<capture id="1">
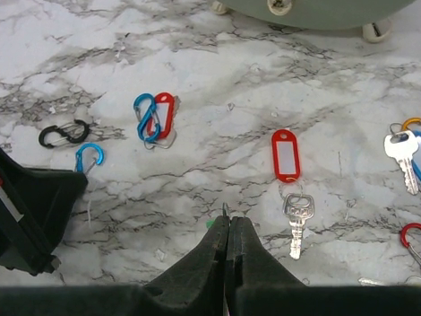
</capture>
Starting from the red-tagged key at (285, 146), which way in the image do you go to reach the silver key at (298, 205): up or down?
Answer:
Down
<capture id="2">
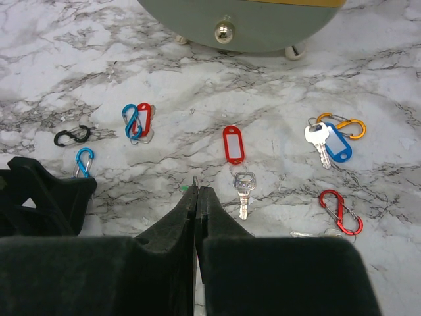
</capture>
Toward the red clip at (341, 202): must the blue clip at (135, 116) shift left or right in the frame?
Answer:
Right
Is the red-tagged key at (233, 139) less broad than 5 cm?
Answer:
Yes
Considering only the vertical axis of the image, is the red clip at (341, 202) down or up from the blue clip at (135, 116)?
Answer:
Down
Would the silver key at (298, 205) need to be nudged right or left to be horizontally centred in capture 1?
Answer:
Left
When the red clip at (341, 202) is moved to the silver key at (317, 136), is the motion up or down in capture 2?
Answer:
Up
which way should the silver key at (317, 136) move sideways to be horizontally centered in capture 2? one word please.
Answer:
Left
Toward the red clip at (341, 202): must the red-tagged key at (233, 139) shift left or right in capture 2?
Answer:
Right
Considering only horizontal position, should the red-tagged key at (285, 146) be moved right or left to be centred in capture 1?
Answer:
Left
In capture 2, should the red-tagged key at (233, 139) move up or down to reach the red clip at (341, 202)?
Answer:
Down
